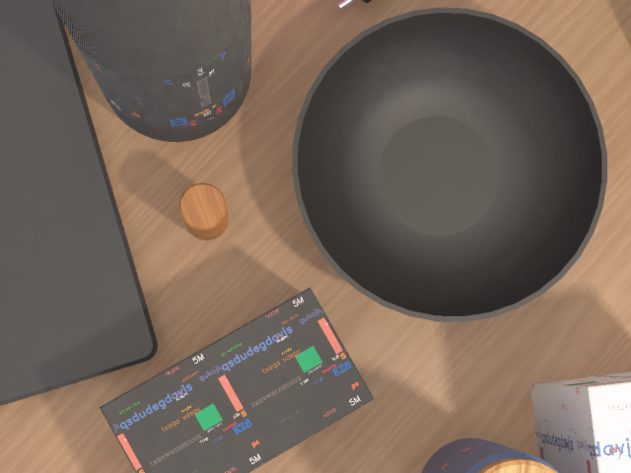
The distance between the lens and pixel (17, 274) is sixty-eight centimetres.
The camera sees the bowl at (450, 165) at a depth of seventy-one centimetres.
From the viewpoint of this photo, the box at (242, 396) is sixty-two centimetres away.
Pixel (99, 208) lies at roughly sixty-nine centimetres from the camera.
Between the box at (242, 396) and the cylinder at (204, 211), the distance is ten centimetres.
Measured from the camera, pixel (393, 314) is seventy centimetres away.
